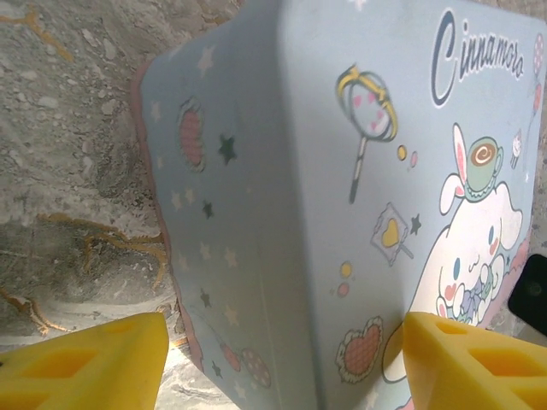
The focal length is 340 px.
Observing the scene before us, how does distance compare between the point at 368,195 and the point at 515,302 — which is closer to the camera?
the point at 368,195

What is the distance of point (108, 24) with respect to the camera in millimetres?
100

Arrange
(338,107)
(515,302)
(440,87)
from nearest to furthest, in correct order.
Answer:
1. (338,107)
2. (440,87)
3. (515,302)

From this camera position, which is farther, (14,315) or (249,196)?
(14,315)

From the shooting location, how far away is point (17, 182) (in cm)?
9.0

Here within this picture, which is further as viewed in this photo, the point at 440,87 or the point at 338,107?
the point at 440,87

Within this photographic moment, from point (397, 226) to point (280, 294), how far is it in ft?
0.108

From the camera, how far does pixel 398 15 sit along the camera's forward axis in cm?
6.8

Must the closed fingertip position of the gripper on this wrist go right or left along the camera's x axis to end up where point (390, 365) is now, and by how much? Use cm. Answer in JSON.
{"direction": "right", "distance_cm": 2.9}

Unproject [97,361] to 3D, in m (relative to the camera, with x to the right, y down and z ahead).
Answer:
(-0.035, 0.030, 0.065)

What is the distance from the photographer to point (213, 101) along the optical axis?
70 mm

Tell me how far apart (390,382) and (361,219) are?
0.051 m

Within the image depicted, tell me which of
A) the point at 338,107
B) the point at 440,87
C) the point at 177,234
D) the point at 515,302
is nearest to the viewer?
the point at 338,107

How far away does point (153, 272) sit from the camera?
12.0 centimetres

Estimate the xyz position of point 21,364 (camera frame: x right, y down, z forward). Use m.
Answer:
(-0.049, 0.030, 0.064)

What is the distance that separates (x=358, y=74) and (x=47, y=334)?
0.112 m

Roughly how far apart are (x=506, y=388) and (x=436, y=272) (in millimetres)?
47

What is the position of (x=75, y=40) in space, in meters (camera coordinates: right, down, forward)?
(-0.058, -0.047, 0.095)

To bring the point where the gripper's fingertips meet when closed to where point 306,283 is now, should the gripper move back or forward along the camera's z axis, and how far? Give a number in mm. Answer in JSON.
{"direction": "back", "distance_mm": 31}

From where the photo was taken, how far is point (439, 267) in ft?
0.333

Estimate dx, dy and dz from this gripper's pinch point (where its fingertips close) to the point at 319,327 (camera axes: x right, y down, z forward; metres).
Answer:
(0.007, -0.011, -0.027)

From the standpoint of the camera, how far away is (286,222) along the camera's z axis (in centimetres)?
6.1

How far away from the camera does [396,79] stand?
0.070 m

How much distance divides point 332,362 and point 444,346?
0.024 m

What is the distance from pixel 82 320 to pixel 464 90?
135mm

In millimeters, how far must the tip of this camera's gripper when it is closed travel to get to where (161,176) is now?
58

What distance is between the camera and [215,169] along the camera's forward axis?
75 mm
